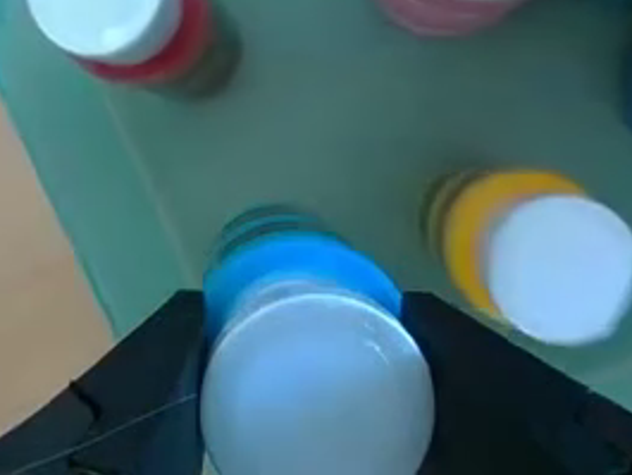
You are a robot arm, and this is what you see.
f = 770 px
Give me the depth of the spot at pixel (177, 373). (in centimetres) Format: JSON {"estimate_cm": 7.8}
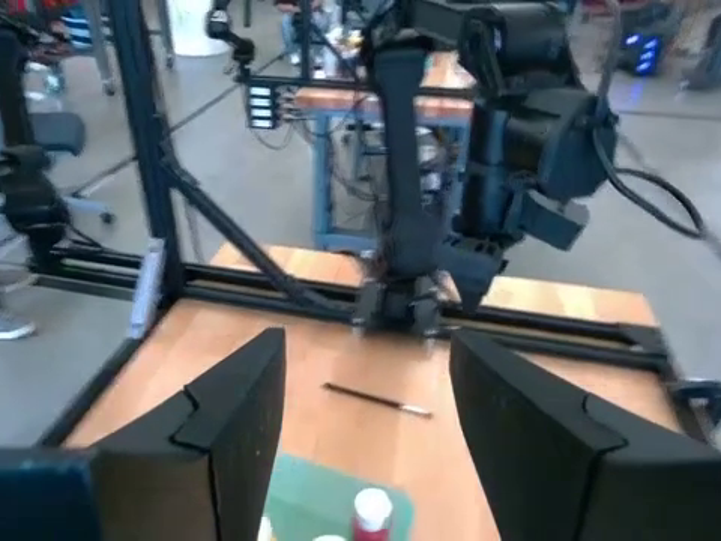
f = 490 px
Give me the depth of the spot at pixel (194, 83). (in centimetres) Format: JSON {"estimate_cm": 479.2}
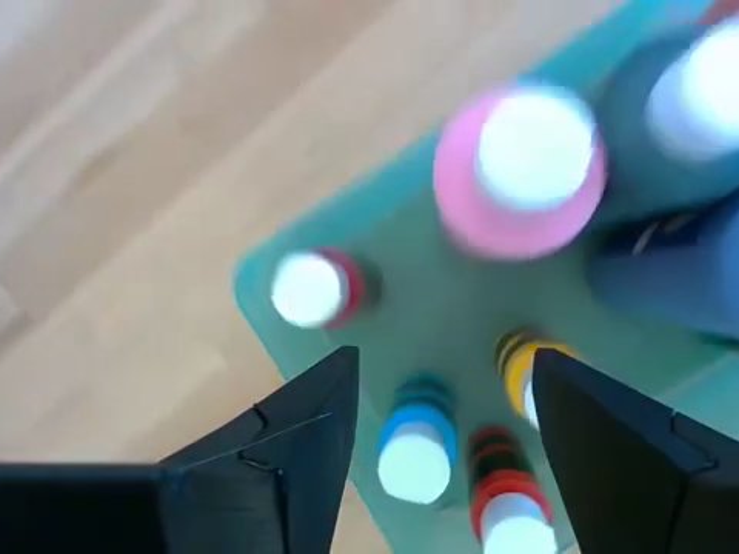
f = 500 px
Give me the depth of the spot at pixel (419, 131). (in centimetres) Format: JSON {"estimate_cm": 28.3}
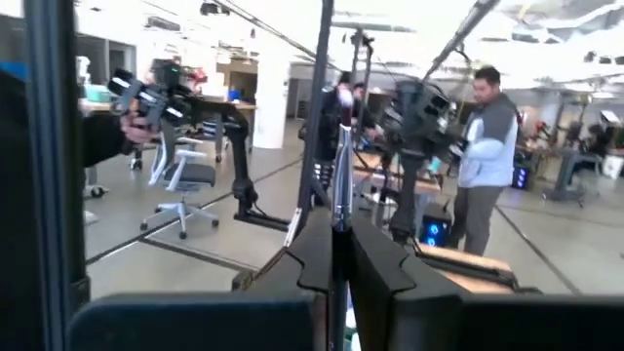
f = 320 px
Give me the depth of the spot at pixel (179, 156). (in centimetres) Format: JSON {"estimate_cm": 269.2}
